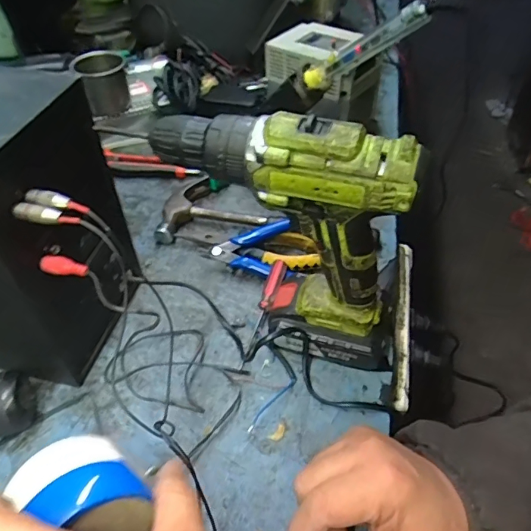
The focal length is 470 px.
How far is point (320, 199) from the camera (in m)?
0.35
